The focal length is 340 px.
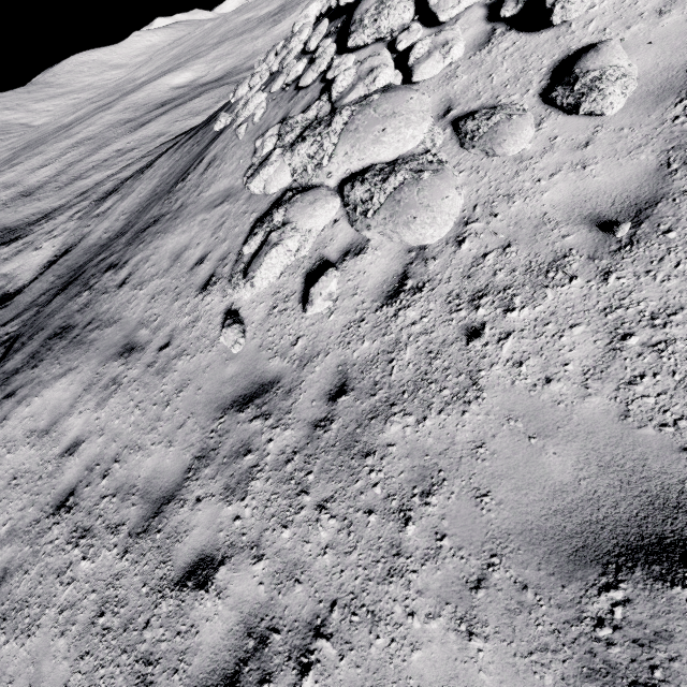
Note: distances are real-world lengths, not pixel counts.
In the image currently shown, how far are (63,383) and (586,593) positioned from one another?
9.15m

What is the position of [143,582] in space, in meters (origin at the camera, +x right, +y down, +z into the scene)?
(-2.22, 2.65, 3.82)

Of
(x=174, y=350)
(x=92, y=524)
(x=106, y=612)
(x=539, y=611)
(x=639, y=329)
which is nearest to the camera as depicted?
(x=539, y=611)

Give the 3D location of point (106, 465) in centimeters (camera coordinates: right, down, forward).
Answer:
(-362, 186, 525)

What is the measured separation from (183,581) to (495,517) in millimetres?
3207

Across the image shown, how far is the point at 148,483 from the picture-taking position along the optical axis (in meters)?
4.59

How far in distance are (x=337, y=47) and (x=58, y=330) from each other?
34.4 ft

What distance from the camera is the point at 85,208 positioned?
2303 centimetres

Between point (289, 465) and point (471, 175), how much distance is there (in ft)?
13.2

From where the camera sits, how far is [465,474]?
2.79 meters

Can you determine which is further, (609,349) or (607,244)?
(607,244)

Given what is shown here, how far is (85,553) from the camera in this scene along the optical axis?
446 cm

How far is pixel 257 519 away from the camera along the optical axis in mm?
3531

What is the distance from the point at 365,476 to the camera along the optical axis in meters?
3.20

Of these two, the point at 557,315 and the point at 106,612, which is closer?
the point at 557,315

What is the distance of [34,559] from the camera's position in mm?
4867

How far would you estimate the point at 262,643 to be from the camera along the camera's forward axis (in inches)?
113

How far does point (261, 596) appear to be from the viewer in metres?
3.09

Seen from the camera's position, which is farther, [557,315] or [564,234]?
[564,234]

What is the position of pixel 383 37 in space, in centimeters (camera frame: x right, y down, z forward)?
(79, -598, 670)

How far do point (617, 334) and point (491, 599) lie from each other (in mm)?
2191

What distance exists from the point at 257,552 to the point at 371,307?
287 centimetres

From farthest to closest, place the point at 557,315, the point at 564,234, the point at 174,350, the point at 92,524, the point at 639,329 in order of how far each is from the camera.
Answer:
the point at 174,350 > the point at 92,524 > the point at 564,234 > the point at 557,315 > the point at 639,329
